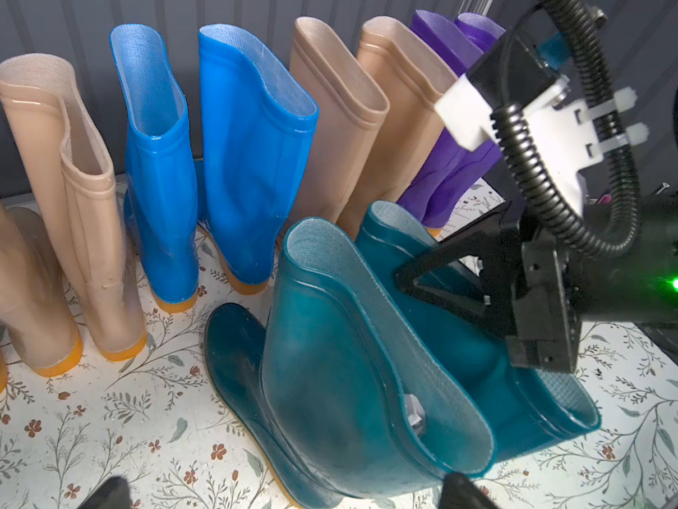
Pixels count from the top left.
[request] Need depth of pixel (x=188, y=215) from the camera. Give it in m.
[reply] 0.350 m
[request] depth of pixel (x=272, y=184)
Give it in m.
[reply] 0.371 m
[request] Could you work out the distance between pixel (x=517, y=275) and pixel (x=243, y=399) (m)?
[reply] 0.292 m
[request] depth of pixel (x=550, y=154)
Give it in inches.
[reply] 7.6 in
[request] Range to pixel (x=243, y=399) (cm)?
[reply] 38.2 cm
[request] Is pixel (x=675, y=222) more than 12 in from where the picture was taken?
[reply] No
